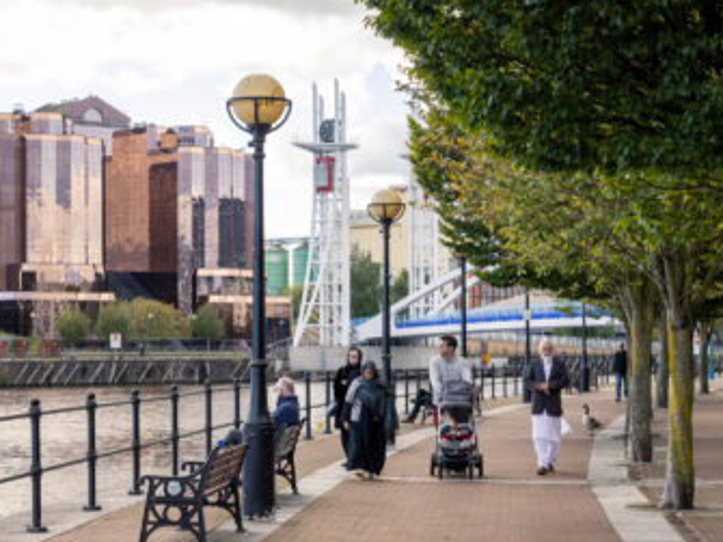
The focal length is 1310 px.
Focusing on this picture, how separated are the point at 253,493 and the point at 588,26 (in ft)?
22.6

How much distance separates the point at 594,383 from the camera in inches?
2570

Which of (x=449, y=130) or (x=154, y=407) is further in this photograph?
(x=154, y=407)

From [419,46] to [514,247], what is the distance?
476 inches

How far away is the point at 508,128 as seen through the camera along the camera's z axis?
7658 millimetres

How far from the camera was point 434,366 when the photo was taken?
56.3ft

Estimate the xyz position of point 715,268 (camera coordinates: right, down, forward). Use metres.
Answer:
(3.90, -0.03, 14.26)

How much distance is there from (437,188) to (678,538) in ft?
44.1

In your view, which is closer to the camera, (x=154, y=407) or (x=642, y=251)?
(x=642, y=251)

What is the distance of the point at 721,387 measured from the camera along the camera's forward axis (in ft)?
194

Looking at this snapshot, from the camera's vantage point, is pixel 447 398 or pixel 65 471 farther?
pixel 65 471

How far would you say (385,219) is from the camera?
23641 millimetres

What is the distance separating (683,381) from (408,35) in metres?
6.81

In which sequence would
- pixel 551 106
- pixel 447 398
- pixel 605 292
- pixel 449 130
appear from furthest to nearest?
pixel 605 292 → pixel 449 130 → pixel 447 398 → pixel 551 106

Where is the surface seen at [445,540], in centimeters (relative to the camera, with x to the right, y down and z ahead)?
(73, 234, 1125)

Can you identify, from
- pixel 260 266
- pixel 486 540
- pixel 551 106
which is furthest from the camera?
pixel 260 266

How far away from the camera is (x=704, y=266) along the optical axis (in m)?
20.5

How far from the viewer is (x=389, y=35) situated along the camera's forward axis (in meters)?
8.26

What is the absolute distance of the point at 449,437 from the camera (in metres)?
17.0

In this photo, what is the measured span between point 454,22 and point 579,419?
1031 inches

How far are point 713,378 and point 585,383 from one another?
76.8ft

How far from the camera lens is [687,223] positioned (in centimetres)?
1101

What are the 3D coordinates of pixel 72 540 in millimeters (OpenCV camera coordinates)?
(-2393, 2236, 10868)
